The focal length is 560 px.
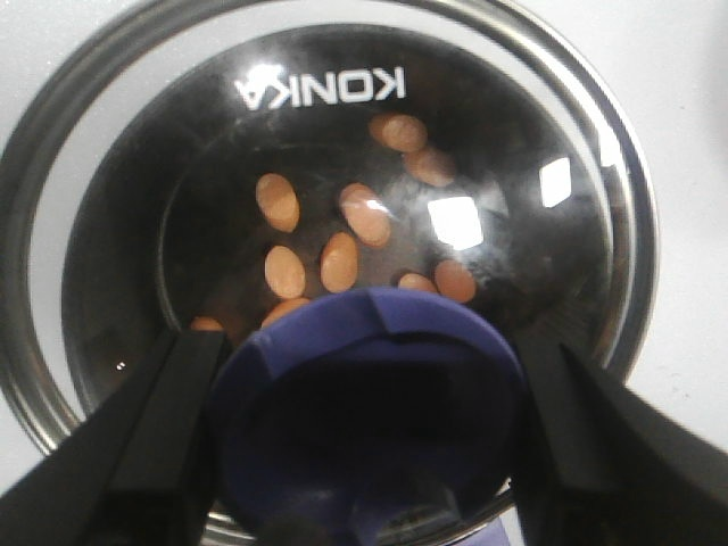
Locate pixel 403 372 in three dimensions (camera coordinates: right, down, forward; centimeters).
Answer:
(0.6, 2.1, 9.2)

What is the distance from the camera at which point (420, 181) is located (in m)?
0.238

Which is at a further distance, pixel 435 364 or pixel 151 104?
pixel 151 104

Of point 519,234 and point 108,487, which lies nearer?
point 108,487

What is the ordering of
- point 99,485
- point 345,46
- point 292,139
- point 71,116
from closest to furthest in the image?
point 99,485 < point 71,116 < point 345,46 < point 292,139

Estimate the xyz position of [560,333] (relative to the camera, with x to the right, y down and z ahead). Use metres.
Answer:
(0.071, 0.031, 0.203)

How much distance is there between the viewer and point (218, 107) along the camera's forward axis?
21.3 cm

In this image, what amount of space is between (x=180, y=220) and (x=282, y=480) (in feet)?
0.489

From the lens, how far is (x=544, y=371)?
10.1cm

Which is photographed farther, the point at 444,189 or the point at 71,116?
the point at 444,189

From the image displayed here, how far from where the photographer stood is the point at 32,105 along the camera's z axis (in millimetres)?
156

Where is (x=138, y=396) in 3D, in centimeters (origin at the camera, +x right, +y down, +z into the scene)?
(-3.6, 2.4, 8.9)

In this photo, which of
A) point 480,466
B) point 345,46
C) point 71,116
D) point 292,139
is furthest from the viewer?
point 292,139

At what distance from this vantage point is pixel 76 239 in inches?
7.53

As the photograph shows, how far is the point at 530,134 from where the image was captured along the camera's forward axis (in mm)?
197

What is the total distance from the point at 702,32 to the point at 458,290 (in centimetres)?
18.1

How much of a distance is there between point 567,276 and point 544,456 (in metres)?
0.127

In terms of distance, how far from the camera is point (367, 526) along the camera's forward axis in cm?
9.6

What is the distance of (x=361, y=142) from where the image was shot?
23.1 cm

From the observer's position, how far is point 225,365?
9.0 cm

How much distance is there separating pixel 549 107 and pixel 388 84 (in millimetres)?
62

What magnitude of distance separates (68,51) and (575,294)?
22.1 cm

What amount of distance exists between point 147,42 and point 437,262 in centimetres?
14.0
